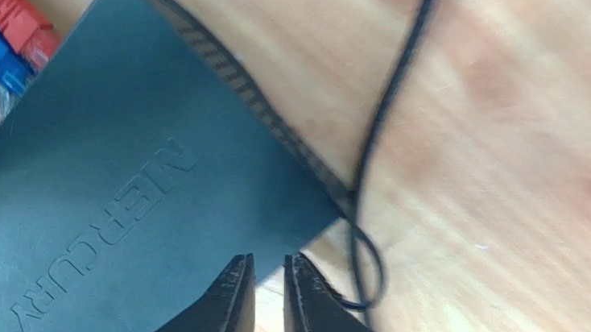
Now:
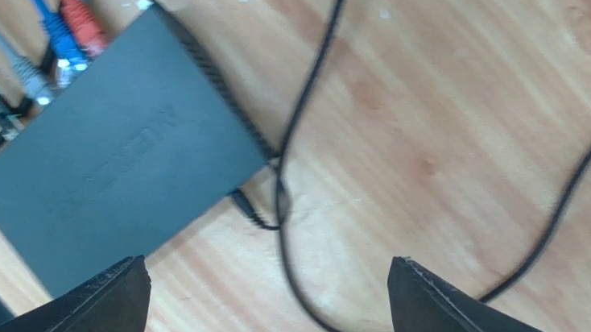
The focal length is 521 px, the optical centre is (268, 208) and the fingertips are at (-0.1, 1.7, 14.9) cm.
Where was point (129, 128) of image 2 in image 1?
[112, 178]
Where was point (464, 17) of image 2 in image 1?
out of view
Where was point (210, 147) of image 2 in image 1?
[245, 195]
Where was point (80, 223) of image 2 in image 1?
[61, 318]
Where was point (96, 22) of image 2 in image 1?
[32, 12]
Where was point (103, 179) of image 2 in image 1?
[83, 256]
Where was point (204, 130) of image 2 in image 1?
[232, 169]
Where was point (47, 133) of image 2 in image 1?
out of view
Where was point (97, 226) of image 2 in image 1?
[86, 319]
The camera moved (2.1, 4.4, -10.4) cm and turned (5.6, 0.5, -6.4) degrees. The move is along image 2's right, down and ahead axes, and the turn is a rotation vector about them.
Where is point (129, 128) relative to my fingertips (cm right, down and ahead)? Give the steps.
Same point in image 1: (112, 178)
Lens distortion: small
Without the rotation = (112, 178) rotated by (-5.6, -0.5, 6.4) degrees = (109, 211)
Parallax in y = 211 - 128 = 83 px
Pixels from centre = 211 - 208 = 3 px
Depth = (focal length * move down - pixels from centre * move ahead) / parallax = (521 * 4.4 - 3 * (-10.4)) / 83 = (2292.4 - (-31.2)) / 83 = 2323.6 / 83 = 28.0 cm
Right of the camera = (x - centre x) * depth / focal length = (129 - 268) * 28.0 / 521 = -7.5 cm
Down from the camera = (y - centre y) * depth / focal length = (128 - 208) * 28.0 / 521 = -4.3 cm
Offset = (right, down, depth) - fingertips = (-7.5, -4.3, 28.0) - (-0.1, 1.7, 14.9) = (-7.4, -6.0, 13.1) cm
Would closing now pinch that exact spot? no
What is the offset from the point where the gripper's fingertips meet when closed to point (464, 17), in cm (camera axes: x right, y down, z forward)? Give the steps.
Same point in image 1: out of view, so can't triangulate
Depth by eye: about 25.5 cm
Right of the camera = (x - centre x) * depth / focal length = (464 - 268) * 25.5 / 521 = 9.6 cm
Down from the camera = (y - centre y) * depth / focal length = (17 - 208) * 25.5 / 521 = -9.3 cm
Offset = (right, down, depth) - fingertips = (9.6, -9.3, 25.5) - (-0.1, 1.7, 14.9) = (9.7, -11.0, 10.6) cm
Would closing now pinch that exact spot? no
